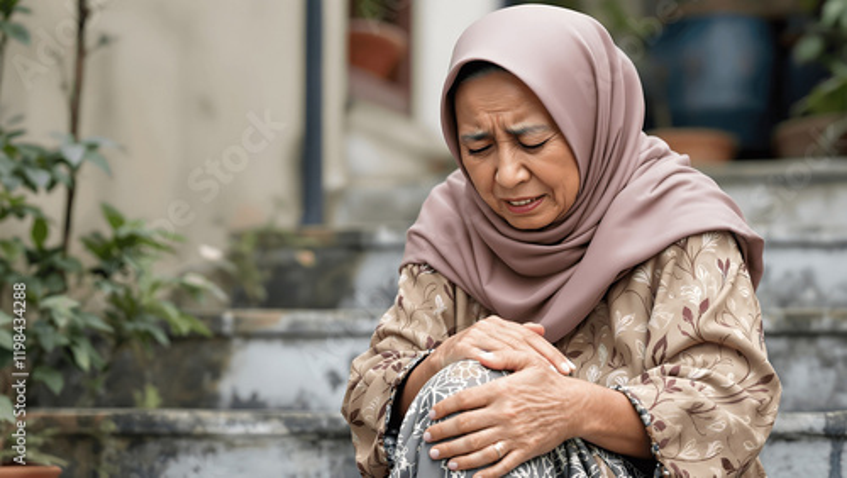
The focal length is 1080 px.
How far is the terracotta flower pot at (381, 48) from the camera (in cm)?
513.7
